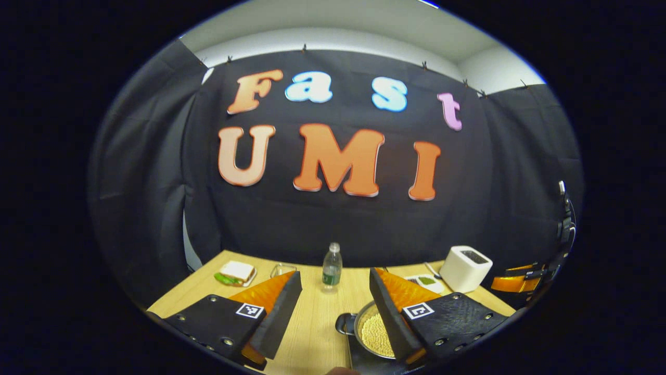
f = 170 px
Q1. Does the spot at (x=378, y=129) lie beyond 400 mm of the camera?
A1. Yes.

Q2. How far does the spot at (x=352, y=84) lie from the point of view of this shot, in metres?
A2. About 0.526 m.

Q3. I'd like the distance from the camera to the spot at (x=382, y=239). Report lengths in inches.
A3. About 25.3 in.

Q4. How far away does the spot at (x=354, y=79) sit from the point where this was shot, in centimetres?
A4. About 52.1 cm.

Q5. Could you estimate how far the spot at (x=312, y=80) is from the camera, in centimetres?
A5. About 52.4 cm.

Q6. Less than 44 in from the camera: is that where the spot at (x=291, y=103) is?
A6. Yes.

